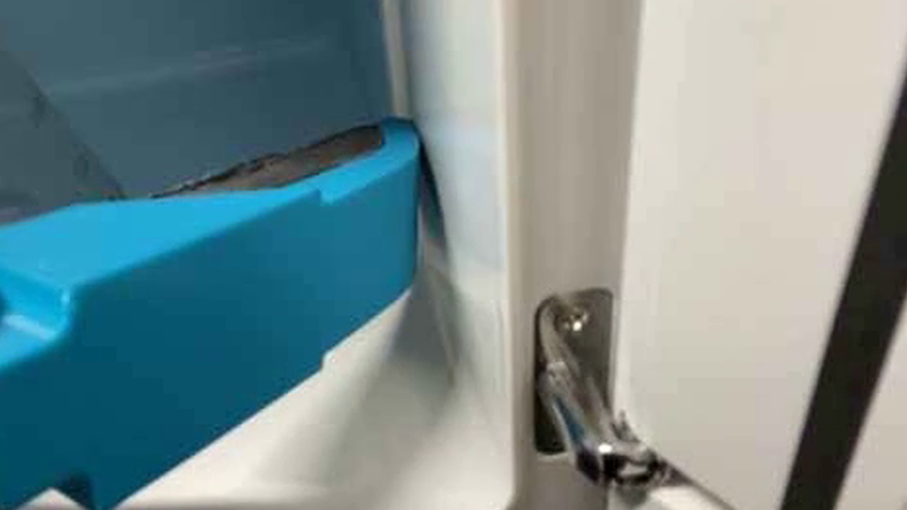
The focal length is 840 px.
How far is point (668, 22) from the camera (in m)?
0.090
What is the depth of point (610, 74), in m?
0.103
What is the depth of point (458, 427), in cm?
15.5
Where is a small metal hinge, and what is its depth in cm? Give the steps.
Location: (575, 320)
Edge pixels: (557, 294), (623, 488)
Span in the image = sqrt((623 - 557)^2 + (488 - 294)^2) = 205 px
True span ≈ 2.9 cm
Depth = focal length * true span / span in the image = 840 * 2.9 / 205 = 11.9 cm
